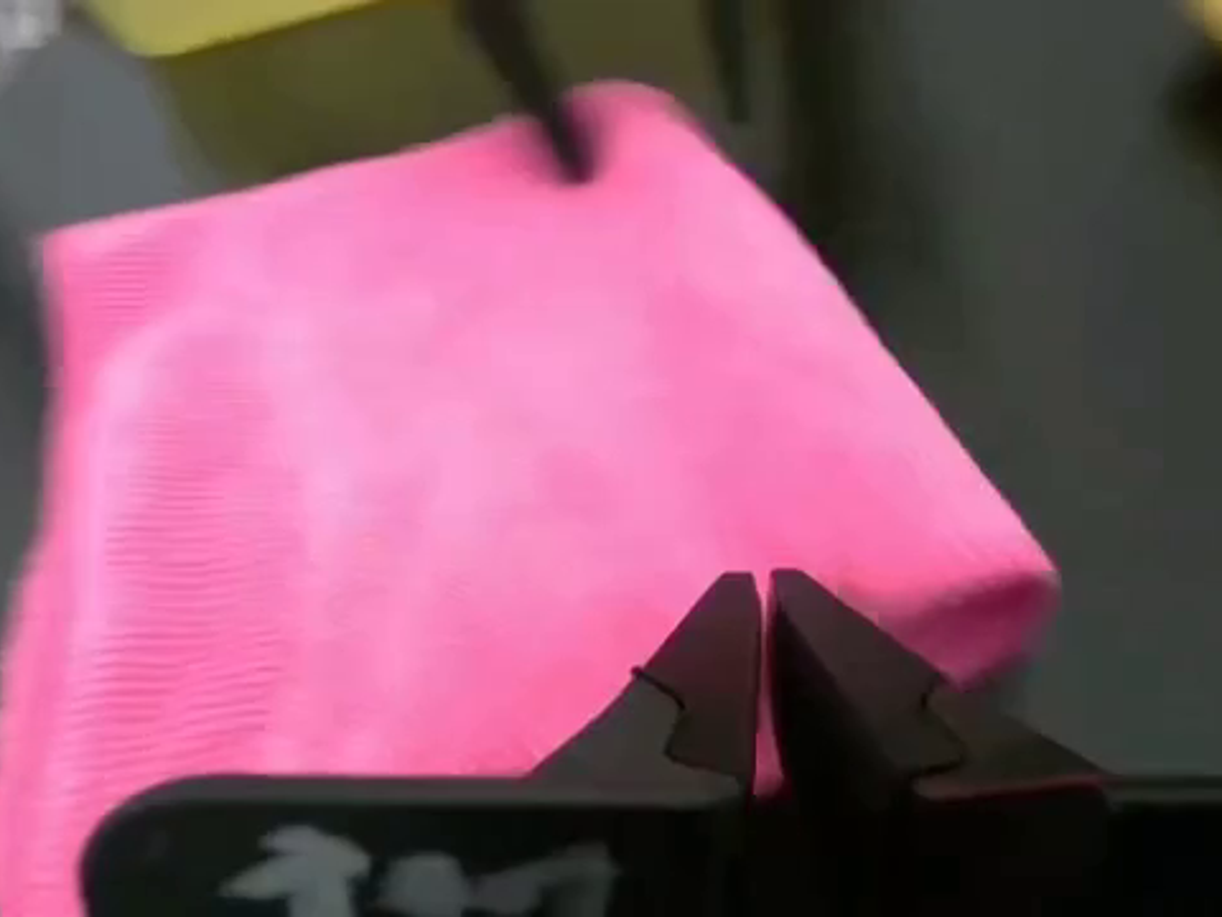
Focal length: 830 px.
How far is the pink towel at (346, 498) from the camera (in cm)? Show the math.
True size ≈ 17.0 cm
Opposite edges: (22, 585), (888, 354)
Size in pixels = sqrt((888 - 22)^2 + (585 - 354)^2) = 896 px
Distance = focal length * true size / size in pixels = 830 * 17.0 / 896 = 15.7 cm
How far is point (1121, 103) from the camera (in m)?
0.178
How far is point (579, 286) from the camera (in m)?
0.167
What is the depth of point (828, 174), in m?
0.185
